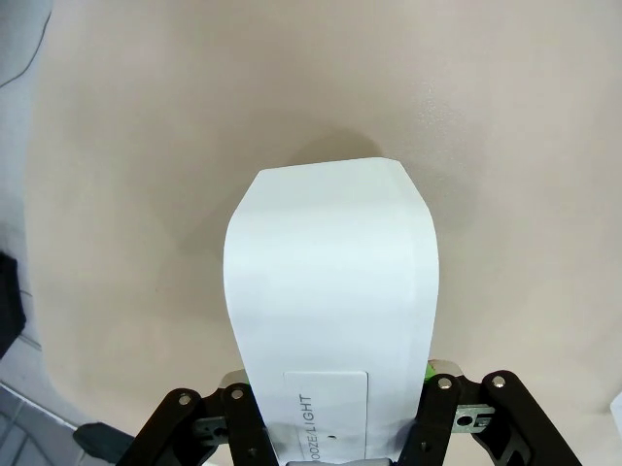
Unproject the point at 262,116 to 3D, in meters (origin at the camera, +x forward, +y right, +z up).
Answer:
(0.124, -0.018, 0.045)

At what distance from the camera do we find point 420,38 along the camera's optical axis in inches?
4.26

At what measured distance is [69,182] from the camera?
0.14 m

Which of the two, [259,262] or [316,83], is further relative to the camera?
[316,83]

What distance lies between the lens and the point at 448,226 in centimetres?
14.3

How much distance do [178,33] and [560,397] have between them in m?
0.33

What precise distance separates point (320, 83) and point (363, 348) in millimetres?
90

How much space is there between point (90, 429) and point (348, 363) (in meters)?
1.24

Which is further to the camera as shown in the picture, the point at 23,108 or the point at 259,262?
the point at 23,108

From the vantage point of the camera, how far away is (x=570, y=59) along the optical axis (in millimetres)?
104

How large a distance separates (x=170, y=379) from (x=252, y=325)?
0.15 metres

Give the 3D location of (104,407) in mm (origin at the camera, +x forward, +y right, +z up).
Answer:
(225, -164, -135)

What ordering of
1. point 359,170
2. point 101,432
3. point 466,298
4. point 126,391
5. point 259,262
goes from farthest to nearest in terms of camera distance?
point 101,432 → point 126,391 → point 466,298 → point 359,170 → point 259,262

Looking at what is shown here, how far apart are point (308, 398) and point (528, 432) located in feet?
0.21

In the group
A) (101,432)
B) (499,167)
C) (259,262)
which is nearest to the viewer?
(259,262)

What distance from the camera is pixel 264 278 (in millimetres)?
79

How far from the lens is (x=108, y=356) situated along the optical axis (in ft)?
0.63

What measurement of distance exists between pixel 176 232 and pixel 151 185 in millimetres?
24

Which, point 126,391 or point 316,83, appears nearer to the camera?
point 316,83

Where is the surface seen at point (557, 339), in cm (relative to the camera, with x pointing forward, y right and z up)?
(17.7, 15.5, -6.3)

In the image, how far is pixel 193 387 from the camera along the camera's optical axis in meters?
0.20

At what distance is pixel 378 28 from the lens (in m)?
0.11

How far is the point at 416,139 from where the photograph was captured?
0.13 meters
